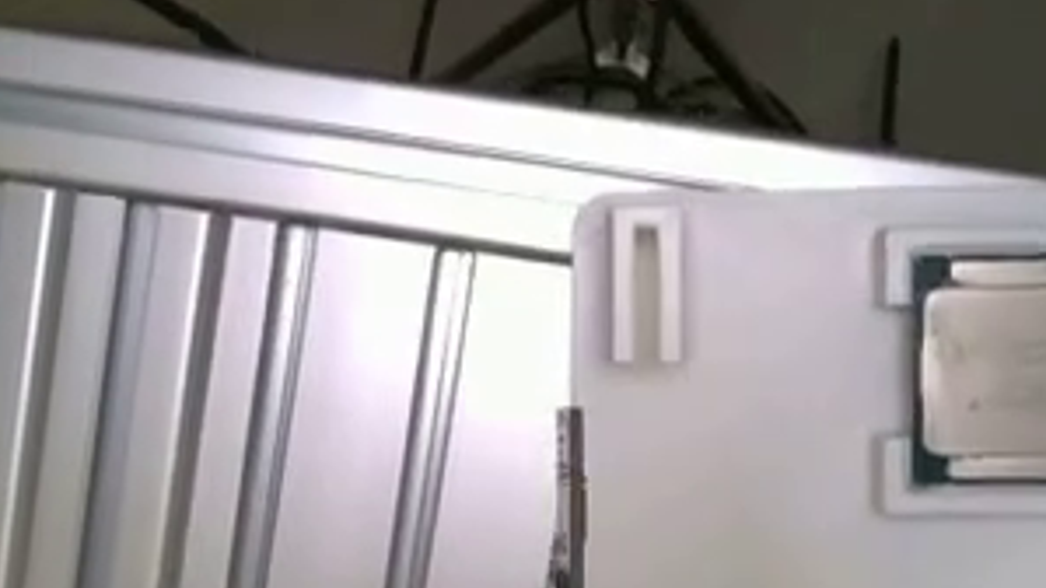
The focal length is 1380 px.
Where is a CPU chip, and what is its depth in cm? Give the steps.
Position in the image: (1012, 327)
Endpoints: (1014, 257), (1014, 481)
Size in the image = 481 - 257 = 224 px
Real size: about 5.0 cm
Distance = focal length * real size / size in the image = 1380 * 5.0 / 224 = 30.8 cm
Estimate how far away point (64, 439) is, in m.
0.347
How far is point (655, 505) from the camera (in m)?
0.328
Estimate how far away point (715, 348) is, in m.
0.326
